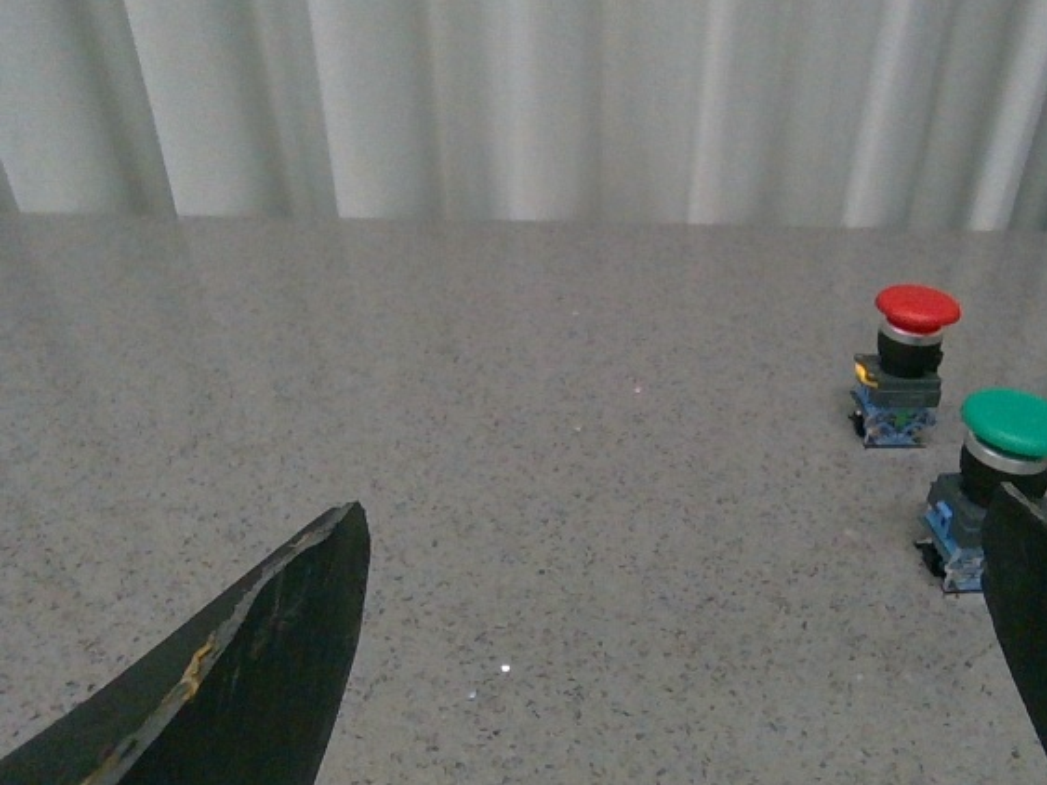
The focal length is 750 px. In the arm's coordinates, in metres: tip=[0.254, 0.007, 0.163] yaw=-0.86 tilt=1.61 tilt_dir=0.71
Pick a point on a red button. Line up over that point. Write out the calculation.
Red button: pixel (910, 363)
Where the gripper would land: below the image
Error right in the image ≈ 0.144 m
Error up in the image ≈ 0.231 m
Image right, in the arm's axes = (cos(yaw), sin(yaw)) = (cos(-0.86), sin(-0.86)) = (0.652, -0.758)
Image up, in the arm's axes = (-sin(yaw), cos(yaw)) = (0.758, 0.652)
Move = error right * image right + error up * image up = 0.144 * (0.652, -0.758) + 0.231 * (0.758, 0.652) = (0.269, 0.041) m
Target = tip + move = (0.254, 0.007) + (0.269, 0.041) = (0.523, 0.048) m
Distance to move = sqrt(0.269^2 + 0.041^2) = 0.272 m
Lined up already (within 0.02 m)? 0.272 >= 0.02, so no
